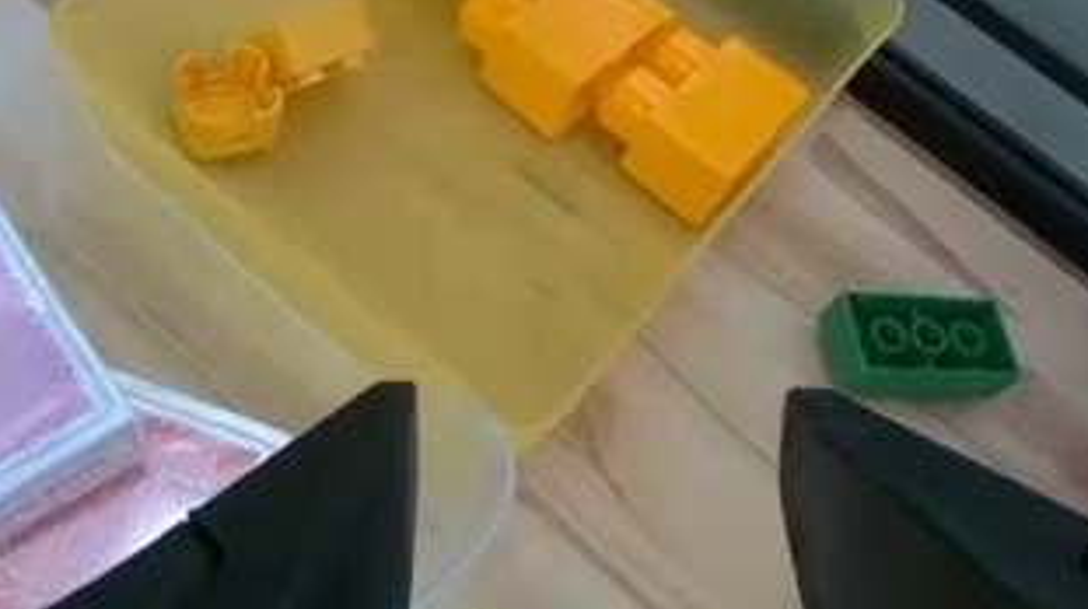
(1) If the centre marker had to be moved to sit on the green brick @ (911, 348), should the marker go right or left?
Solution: Right
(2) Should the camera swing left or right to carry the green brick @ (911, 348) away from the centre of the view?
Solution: Left
